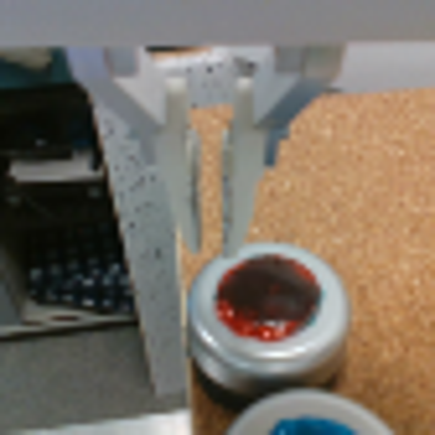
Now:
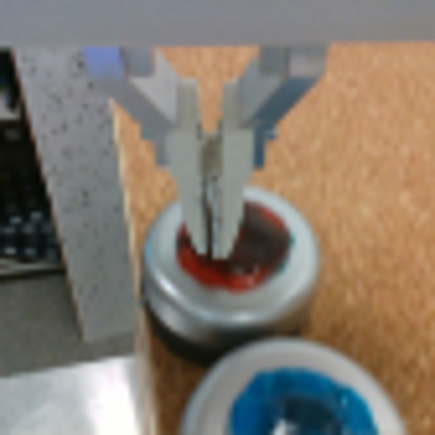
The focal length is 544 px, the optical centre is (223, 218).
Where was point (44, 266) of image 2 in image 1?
[119, 318]
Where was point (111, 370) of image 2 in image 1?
[176, 422]
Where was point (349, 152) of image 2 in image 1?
[391, 210]
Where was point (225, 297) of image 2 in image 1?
[256, 347]
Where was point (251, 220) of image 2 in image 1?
[283, 275]
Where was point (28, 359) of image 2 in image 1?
[102, 410]
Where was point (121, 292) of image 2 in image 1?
hidden
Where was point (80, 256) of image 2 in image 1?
[152, 308]
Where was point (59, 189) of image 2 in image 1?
[134, 243]
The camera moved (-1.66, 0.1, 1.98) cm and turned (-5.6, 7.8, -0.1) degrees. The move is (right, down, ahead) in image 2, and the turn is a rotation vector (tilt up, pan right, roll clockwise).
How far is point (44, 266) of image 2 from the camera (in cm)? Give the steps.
Same point in image 1: (119, 318)
Lens distortion: small
Without the rotation = (119, 318) rotated by (5.6, -7.8, 0.1) degrees = (41, 266)
Shift in x = 41 − 44 = -3 px, too small to triangulate
Estimated depth ≈ 167.3 cm
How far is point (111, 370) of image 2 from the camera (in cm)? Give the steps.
Same point in image 1: (176, 422)
Lens distortion: small
Without the rotation = (176, 422) rotated by (5.6, -7.8, 0.1) degrees = (102, 367)
Shift in x = 102 − 111 = -9 px, too small to triangulate
Estimated depth ≈ 65.4 cm
